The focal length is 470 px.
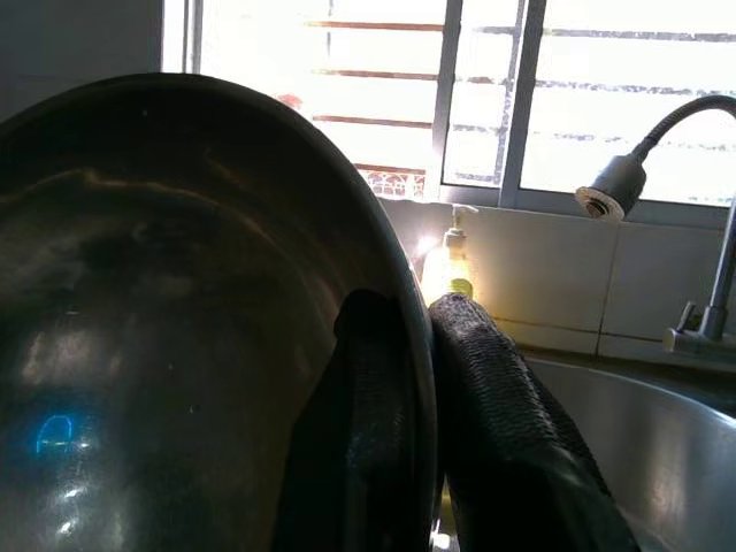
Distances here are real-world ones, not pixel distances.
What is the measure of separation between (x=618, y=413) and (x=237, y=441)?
57.3 cm

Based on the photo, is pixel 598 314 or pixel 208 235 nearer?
pixel 208 235

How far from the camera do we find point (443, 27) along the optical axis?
2.367ft

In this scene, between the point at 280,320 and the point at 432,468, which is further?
the point at 280,320

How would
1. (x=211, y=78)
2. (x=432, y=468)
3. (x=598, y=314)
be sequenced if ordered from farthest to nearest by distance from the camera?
(x=598, y=314)
(x=211, y=78)
(x=432, y=468)

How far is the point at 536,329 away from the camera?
0.657 metres

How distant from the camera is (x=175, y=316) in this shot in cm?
13.5

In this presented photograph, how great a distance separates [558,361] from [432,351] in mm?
589

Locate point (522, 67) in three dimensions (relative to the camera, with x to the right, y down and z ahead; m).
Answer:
(0.228, -0.300, 0.687)

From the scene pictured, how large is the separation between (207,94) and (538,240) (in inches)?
23.95

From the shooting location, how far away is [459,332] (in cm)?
7.7

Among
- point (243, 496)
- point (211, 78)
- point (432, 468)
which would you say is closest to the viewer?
point (432, 468)

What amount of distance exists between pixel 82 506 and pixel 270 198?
96 millimetres

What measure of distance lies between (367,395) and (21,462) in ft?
0.384

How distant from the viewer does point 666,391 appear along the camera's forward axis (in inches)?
21.42

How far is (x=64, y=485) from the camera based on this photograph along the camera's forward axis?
0.410 feet

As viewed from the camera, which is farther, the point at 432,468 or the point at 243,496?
the point at 243,496

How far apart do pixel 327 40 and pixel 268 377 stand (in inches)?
30.76

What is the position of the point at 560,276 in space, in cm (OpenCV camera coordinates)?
(26.4, 0.8, 64.1)

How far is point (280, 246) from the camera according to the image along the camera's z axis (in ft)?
0.411

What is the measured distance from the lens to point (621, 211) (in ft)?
1.335

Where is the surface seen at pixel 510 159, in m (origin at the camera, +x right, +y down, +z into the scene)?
(0.213, -0.167, 0.700)

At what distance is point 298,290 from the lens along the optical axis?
123mm
